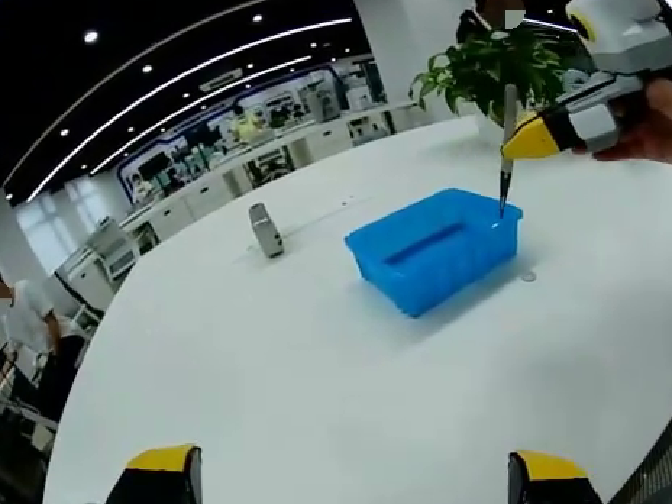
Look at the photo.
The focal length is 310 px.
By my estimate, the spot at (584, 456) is 4.3 inches from the camera.
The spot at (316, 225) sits 21.9 inches from the camera.
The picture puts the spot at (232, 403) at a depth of 10.1 inches.
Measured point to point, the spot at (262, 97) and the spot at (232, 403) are 221.1 inches apart.
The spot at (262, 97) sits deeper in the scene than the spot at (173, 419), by 182.0 inches.
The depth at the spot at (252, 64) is 181.1 inches.
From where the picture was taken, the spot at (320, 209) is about 24.3 inches away.
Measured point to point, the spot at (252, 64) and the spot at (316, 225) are 215.4 inches apart.
